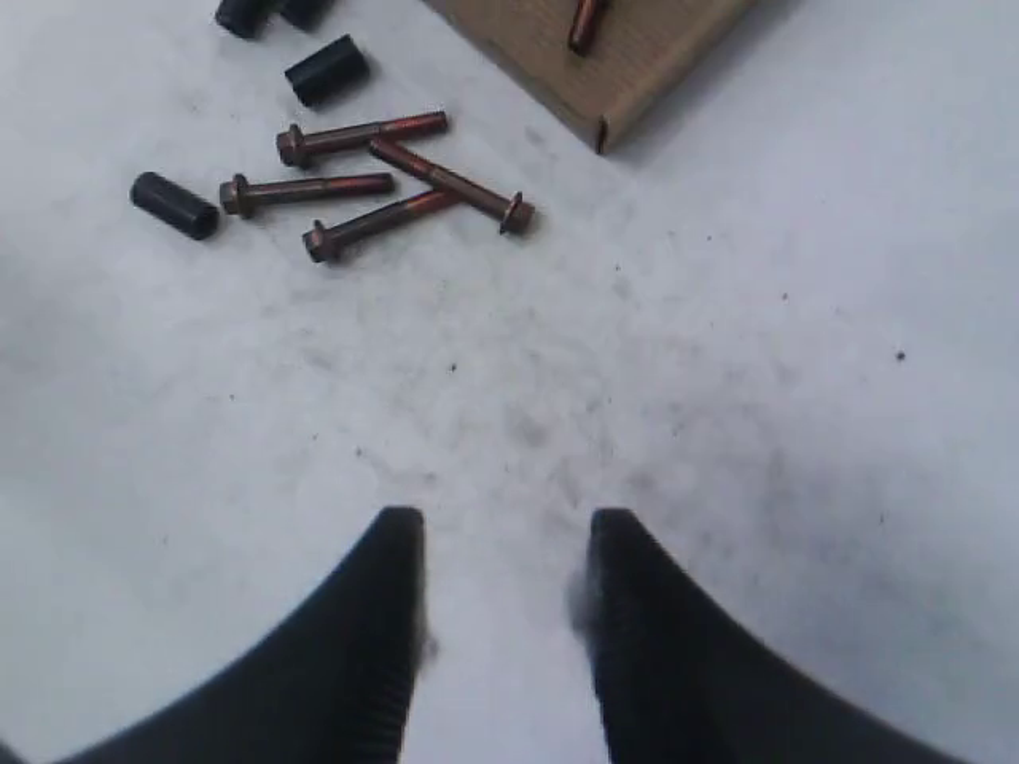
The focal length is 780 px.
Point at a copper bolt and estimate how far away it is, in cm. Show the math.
Location: (324, 242)
Endpoints: (307, 246), (448, 208)
Size in the image = sqrt((448 - 307)^2 + (246 - 208)^2) = 146 px
Real size: about 6.2 cm
Distance = focal length * real size / size in the image = 780 * 6.2 / 146 = 33.1 cm
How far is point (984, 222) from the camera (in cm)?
31.6
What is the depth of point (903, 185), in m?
0.321
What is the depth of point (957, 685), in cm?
29.9
